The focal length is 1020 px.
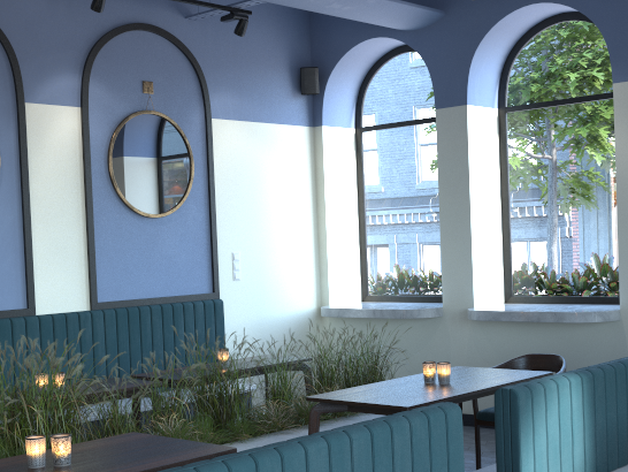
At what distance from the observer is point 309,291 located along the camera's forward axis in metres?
9.52

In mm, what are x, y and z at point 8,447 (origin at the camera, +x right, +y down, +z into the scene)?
(-1486, 1028, 4938)

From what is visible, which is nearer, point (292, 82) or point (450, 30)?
point (450, 30)

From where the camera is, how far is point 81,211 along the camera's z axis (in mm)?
7699

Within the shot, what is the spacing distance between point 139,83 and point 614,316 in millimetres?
4085

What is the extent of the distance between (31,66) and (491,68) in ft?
12.3

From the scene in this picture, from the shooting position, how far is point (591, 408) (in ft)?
15.2

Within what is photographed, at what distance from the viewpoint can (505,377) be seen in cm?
597

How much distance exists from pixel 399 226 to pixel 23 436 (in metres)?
5.22

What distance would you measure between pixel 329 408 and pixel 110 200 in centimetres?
315

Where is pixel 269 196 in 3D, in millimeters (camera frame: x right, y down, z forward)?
(-397, -354, 9180)

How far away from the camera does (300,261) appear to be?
9449 millimetres

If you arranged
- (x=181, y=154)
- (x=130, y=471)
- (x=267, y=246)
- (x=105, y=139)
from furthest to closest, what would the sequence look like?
(x=267, y=246)
(x=181, y=154)
(x=105, y=139)
(x=130, y=471)

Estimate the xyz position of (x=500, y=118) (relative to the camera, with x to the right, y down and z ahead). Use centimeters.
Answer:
(161, -101, 882)

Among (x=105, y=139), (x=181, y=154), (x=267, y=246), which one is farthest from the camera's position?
(x=267, y=246)

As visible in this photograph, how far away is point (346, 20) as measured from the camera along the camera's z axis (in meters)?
9.35

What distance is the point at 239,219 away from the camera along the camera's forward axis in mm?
8897

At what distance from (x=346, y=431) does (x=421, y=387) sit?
2.33 metres

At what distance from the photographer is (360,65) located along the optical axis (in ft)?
31.7

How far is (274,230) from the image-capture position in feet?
30.2

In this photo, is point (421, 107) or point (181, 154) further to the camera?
point (421, 107)

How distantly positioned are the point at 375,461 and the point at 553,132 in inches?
219

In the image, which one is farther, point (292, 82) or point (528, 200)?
point (292, 82)
